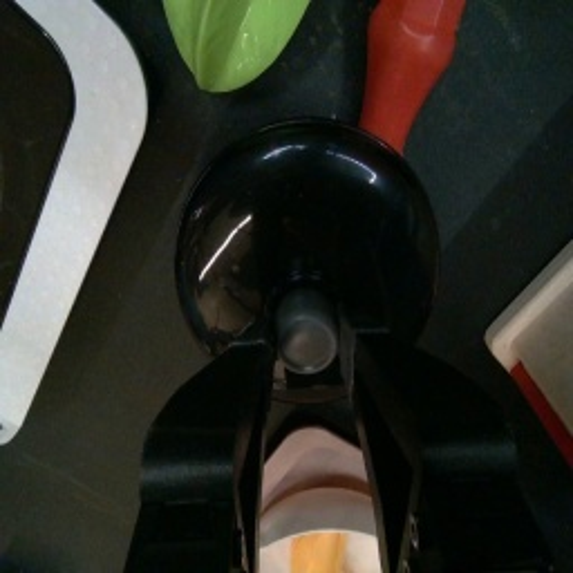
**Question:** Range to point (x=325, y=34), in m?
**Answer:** 0.140 m

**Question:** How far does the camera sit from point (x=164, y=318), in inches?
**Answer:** 7.2 in

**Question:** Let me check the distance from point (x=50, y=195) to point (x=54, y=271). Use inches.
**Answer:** 0.9 in

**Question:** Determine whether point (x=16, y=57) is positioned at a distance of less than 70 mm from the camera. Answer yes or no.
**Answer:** No

